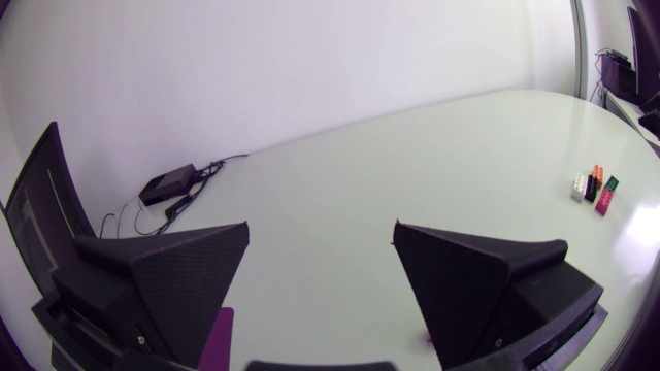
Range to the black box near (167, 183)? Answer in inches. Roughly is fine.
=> 27 in.
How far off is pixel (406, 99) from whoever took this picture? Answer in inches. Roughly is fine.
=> 29 in.
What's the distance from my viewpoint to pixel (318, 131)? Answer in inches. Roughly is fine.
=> 30 in.
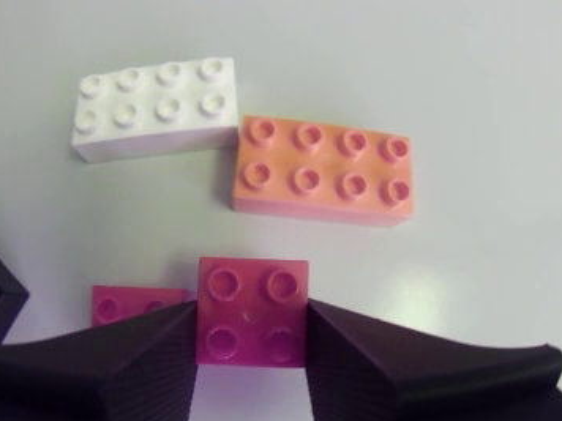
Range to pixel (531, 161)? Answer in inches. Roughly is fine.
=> 6 in.
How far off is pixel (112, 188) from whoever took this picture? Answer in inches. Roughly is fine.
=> 5 in.
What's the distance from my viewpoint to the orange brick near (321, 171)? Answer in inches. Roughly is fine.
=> 5 in.
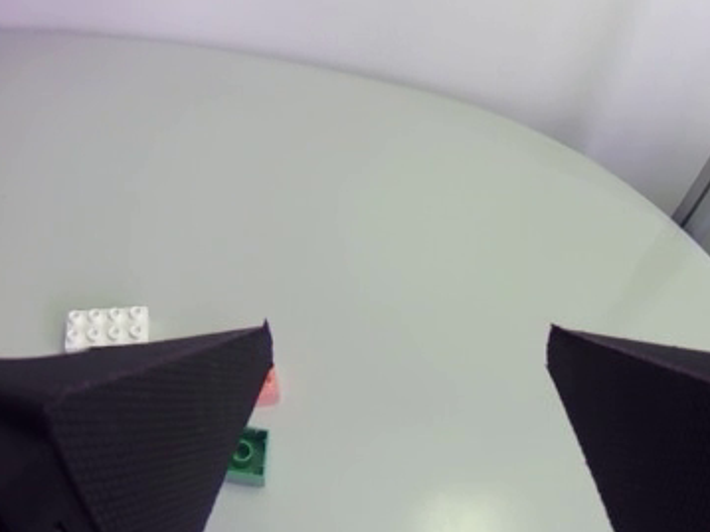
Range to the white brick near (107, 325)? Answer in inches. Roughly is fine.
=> 11 in.
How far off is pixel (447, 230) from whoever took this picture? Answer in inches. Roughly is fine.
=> 17 in.
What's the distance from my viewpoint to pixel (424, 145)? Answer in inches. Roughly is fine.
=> 22 in.
